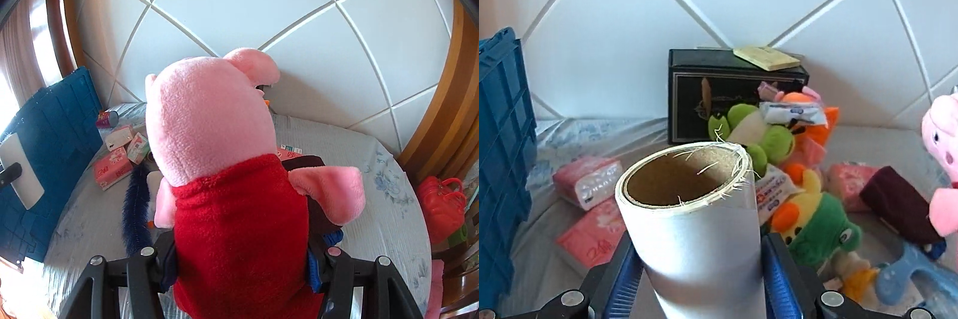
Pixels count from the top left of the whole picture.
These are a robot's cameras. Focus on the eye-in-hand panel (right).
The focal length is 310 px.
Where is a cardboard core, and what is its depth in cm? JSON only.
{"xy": [695, 242], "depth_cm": 8.9}
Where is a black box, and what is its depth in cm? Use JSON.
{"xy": [735, 92], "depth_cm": 59.8}
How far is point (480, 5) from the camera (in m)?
0.533
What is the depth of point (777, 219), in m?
0.422
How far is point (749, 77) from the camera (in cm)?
58.4
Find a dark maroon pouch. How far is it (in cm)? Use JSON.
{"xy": [900, 207], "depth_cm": 46.3}
